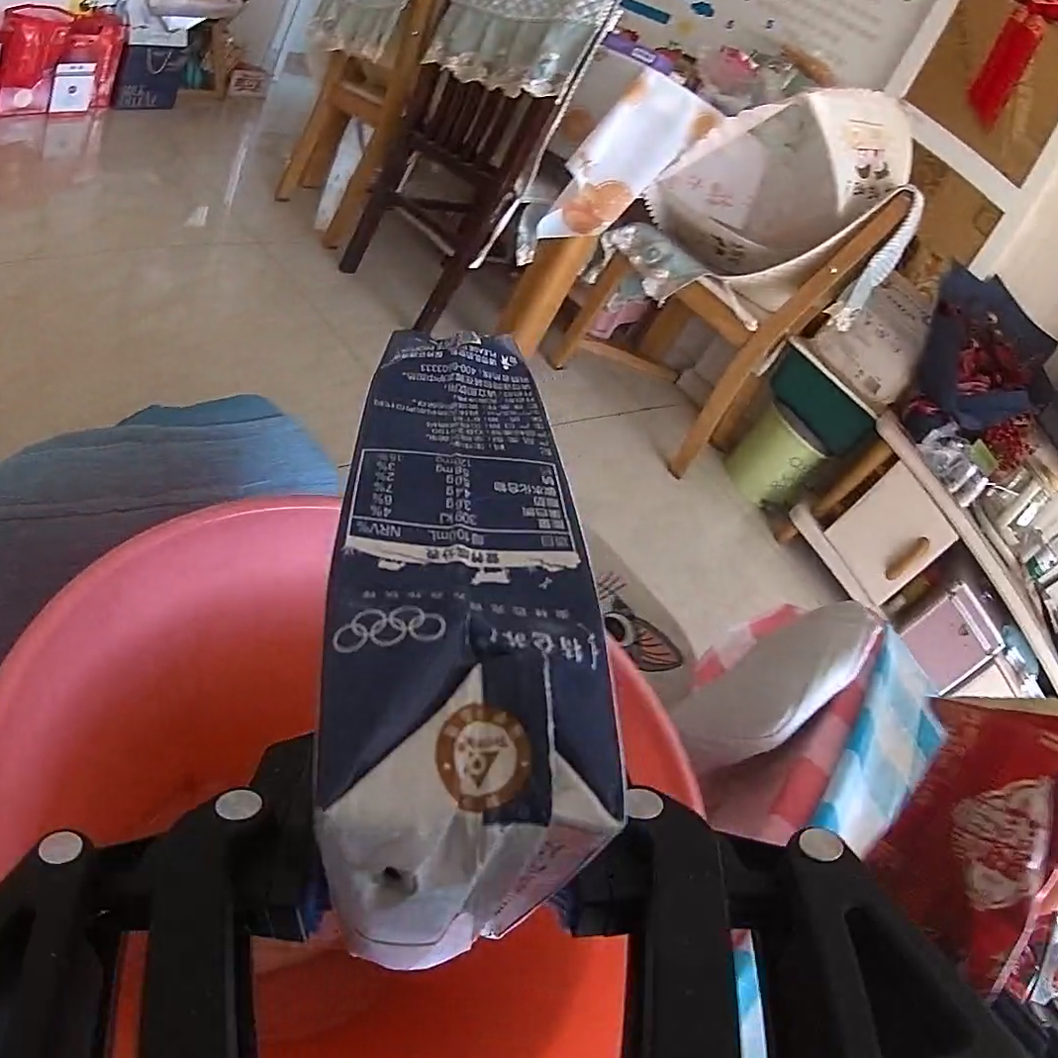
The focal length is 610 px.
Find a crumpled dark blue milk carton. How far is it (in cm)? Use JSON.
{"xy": [460, 574], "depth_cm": 8.5}
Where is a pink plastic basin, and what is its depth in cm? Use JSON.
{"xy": [124, 683], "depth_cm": 15.7}
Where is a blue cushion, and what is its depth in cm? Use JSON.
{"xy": [54, 534], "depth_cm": 18.6}
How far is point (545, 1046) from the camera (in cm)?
14.0
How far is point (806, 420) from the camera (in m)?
1.34
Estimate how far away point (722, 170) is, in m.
1.02
